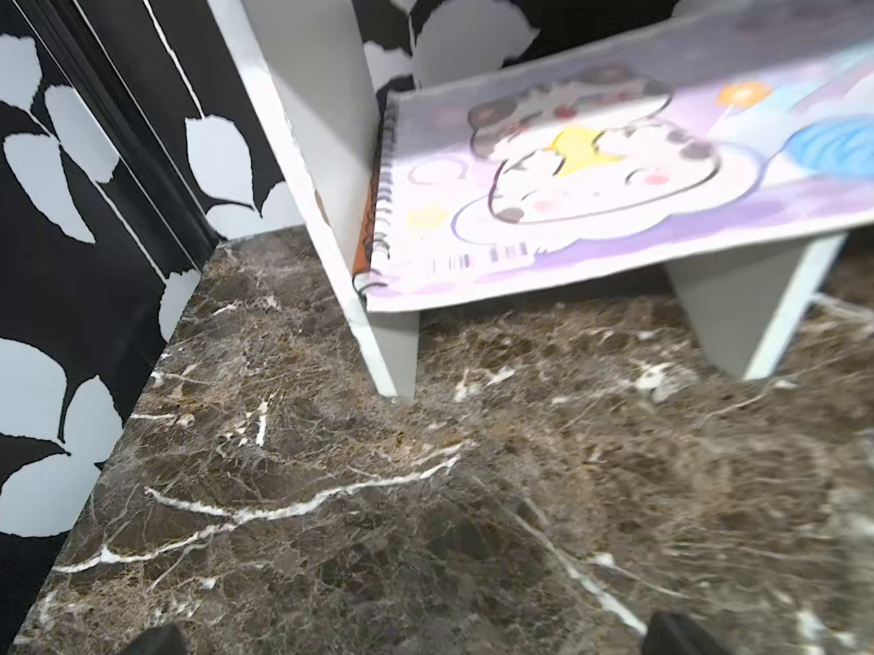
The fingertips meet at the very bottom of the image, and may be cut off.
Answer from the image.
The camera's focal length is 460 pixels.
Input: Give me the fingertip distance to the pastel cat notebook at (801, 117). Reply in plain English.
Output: Close to 233 millimeters.
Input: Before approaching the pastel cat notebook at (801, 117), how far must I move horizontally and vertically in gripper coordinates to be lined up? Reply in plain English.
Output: Move 158 millimeters right and 96 millimeters up.
